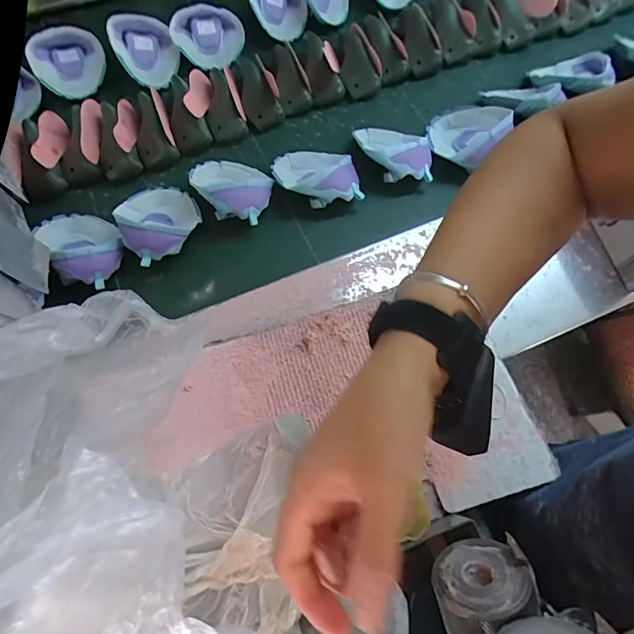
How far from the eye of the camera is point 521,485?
0.540 m

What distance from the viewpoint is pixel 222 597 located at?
0.289m

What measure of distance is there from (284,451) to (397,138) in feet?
2.236

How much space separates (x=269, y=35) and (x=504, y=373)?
0.758 m

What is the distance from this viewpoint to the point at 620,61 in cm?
80.8

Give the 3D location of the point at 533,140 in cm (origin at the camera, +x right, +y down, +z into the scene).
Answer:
(15.3, -12.5, 29.9)

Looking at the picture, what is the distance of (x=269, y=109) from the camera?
767mm

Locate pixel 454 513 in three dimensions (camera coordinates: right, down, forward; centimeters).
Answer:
(16.7, 23.9, 52.7)

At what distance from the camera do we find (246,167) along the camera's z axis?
740 millimetres

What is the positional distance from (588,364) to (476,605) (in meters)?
1.326

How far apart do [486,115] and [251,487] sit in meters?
0.782

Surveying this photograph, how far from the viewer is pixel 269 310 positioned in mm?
624

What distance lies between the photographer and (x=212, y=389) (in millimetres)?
566

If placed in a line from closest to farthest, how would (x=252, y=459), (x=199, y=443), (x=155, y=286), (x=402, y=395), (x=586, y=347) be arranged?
(x=402, y=395)
(x=252, y=459)
(x=199, y=443)
(x=155, y=286)
(x=586, y=347)

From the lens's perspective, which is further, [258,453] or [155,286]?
[155,286]

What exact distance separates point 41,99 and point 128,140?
21.7 cm

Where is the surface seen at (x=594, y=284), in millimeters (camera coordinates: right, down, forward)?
(426, -51, 664)

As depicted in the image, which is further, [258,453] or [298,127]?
[298,127]

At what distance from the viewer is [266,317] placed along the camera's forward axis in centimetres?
61.9

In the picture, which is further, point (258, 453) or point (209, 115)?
point (209, 115)

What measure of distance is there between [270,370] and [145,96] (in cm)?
53.1

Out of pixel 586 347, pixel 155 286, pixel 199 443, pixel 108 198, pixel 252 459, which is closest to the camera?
pixel 252 459

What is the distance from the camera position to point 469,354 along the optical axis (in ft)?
0.816
